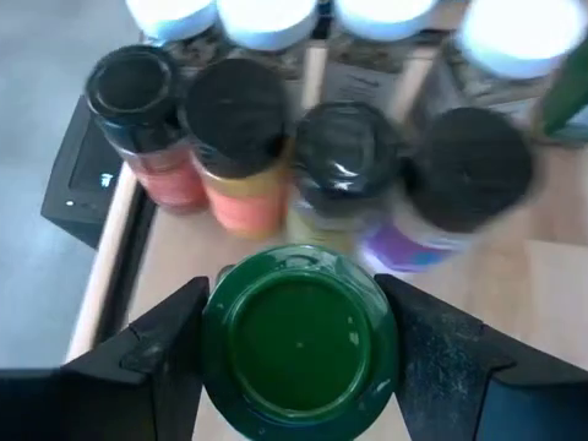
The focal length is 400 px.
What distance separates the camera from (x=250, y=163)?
0.516ft

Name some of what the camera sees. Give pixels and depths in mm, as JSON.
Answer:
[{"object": "green-lidded jar", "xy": [300, 337], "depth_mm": 81}]

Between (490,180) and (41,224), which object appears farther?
(41,224)

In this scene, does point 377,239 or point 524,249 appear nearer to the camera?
point 377,239

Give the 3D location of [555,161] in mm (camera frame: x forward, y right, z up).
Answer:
(334, 208, 47)

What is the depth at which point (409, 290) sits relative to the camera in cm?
9.4

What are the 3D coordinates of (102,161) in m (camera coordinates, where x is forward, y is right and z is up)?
(0.634, -0.320, 0.099)

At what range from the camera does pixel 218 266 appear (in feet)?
0.805

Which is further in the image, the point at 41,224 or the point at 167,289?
the point at 41,224

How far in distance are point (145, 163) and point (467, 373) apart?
0.159 metres

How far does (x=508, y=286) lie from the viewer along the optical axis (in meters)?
0.297

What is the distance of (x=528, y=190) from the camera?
150mm

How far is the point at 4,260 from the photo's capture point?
42.35 inches

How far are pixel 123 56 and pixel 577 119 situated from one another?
12.11 inches

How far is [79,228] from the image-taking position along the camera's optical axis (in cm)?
61.7

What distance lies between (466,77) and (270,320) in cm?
17.0

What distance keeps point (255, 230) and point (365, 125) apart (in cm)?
9.6

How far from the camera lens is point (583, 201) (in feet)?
1.058
